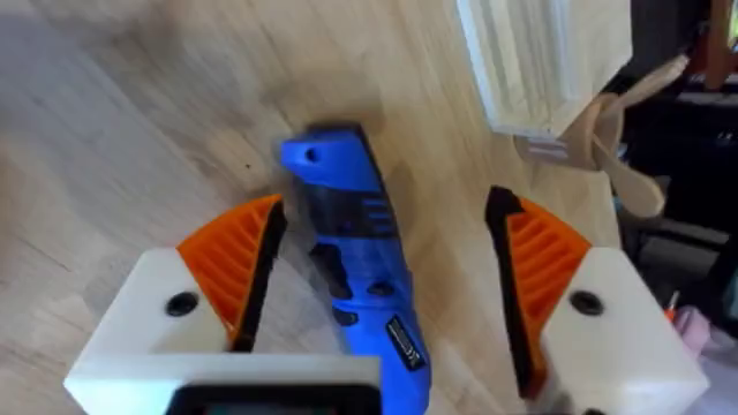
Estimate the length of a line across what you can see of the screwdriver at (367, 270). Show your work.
Real size ≈ 4.4 cm
Edges: (329, 283), (403, 259)
Apparent size = √((403 - 329)² + (283 - 259)²) = 78 px
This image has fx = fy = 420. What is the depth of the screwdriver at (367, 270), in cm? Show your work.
Distance = focal length × real size / apparent size = 420 × 4.4 / 78 = 23.7 cm
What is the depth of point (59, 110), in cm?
16.0
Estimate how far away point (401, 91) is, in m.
0.28
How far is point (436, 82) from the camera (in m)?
0.30
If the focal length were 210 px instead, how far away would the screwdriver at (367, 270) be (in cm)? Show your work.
Distance = focal length × real size / apparent size = 210 × 4.4 / 78 = 11.8 cm
